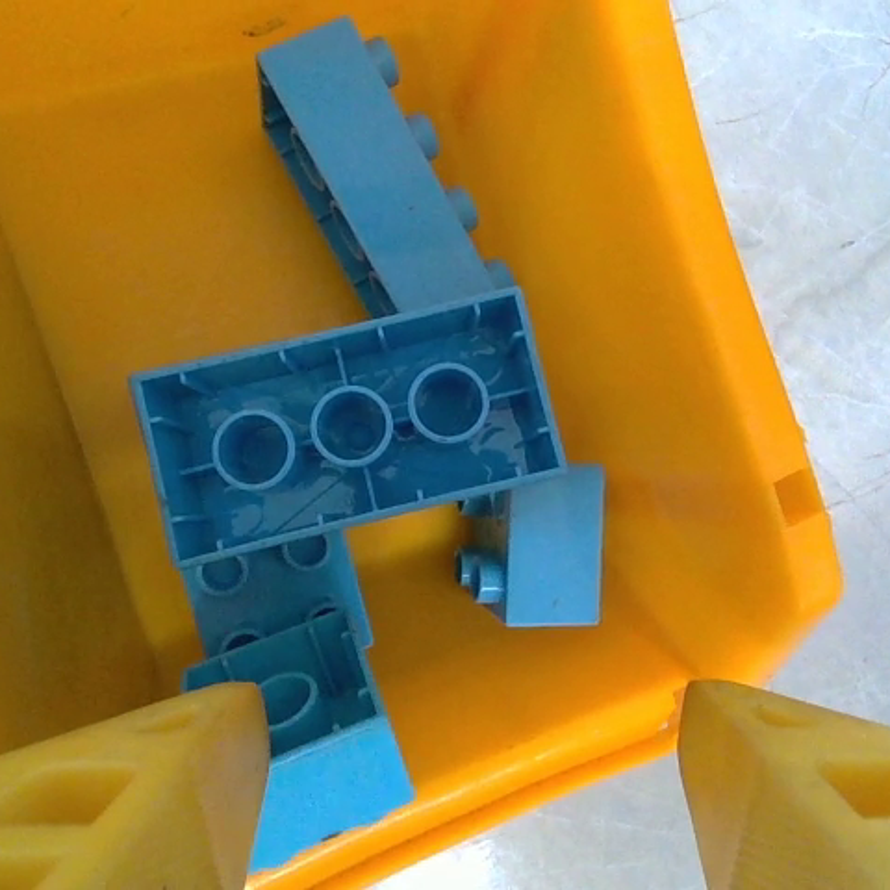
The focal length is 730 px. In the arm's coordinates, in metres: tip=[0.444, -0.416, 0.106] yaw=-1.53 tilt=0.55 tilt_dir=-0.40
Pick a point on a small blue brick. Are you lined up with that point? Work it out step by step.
Small blue brick: pixel (256, 594)
Going straight down, the gripper lands at: (392, 624)
Offset right in the picture ≈ -0.027 m
Offset up in the picture ≈ 0.012 m
Picture right, in the arm's axes = (cos(yaw), sin(yaw)) = (cos(-1.53), sin(-1.53)) = (0.041, -0.999)
Picture up, in the arm's axes = (-sin(yaw), cos(yaw)) = (0.999, 0.041)
Move = offset right · picture right + offset up · picture up = -0.027 · (0.041, -0.999) + 0.012 · (0.999, 0.041) = (0.011, 0.027) m
Target = tip + move = (0.444, -0.416) + (0.011, 0.027) = (0.455, -0.389) m
Length of the move = √(0.011² + 0.027²) = 0.029 m
Lined up (within 0.02 m)? 0.029 ≥ 0.02, so no
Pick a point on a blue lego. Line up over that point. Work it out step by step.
Blue lego: pixel (379, 418)
Going straight down, the gripper lands at: (392, 624)
Offset right in the picture ≈ -0.008 m
Offset up in the picture ≈ 0.041 m
Picture right, in the arm's axes = (cos(yaw), sin(yaw)) = (cos(-1.53), sin(-1.53)) = (0.041, -0.999)
Picture up, in the arm's axes = (-sin(yaw), cos(yaw)) = (0.999, 0.041)
Move = offset right · picture right + offset up · picture up = -0.008 · (0.041, -0.999) + 0.041 · (0.999, 0.041) = (0.041, 0.010) m
Target = tip + move = (0.444, -0.416) + (0.041, 0.010) = (0.485, -0.406) m
Length of the move = √(0.041² + 0.010²) = 0.042 m
Lined up before moving (within 0.02 m)? 0.042 ≥ 0.02, so no
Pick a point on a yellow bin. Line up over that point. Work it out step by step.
Yellow bin: pixel (95, 221)
Going straight down, the gripper lands at: (392, 624)
Offset right in the picture ≈ -0.062 m
Offset up in the picture ≈ 0.087 m
Picture right, in the arm's axes = (cos(yaw), sin(yaw)) = (cos(-1.53), sin(-1.53)) = (0.041, -0.999)
Picture up, in the arm's axes = (-sin(yaw), cos(yaw)) = (0.999, 0.041)
Move = offset right · picture right + offset up · picture up = -0.062 · (0.041, -0.999) + 0.087 · (0.999, 0.041) = (0.084, 0.066) m
Target = tip + move = (0.444, -0.416) + (0.084, 0.066) = (0.528, -0.350) m
Length of the move = √(0.084² + 0.066²) = 0.107 m
Lined up before moving (within 0.02 m)? 0.107 ≥ 0.02, so no
